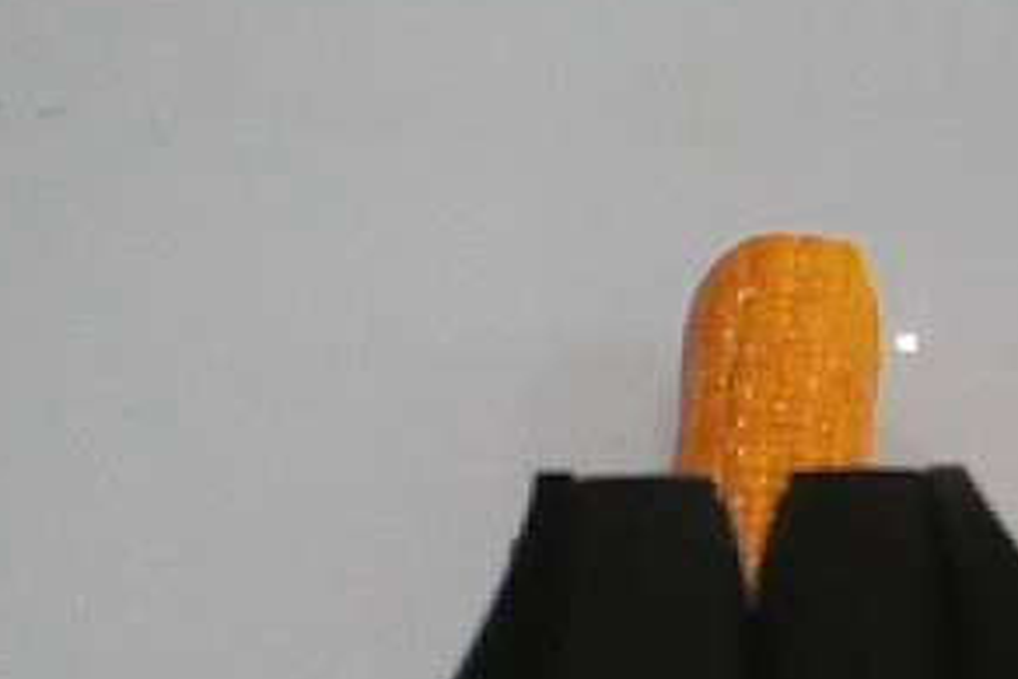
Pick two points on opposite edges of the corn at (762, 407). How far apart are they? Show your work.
Actual size ≈ 3.8 cm
Edges: (684, 402), (872, 416)
Size in pixels = √((872 - 684)² + (416 - 402)²) = 189 px
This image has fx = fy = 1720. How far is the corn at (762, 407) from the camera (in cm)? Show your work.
Distance = focal length · actual size / size in pixels = 1720 · 3.8 / 189 = 34.6 cm
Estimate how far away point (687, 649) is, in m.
0.099
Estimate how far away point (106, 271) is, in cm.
46.9
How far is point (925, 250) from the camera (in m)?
0.467
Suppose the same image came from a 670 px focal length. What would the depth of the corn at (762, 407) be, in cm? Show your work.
Distance = focal length · actual size / size in pixels = 670 · 3.8 / 189 = 13.5 cm
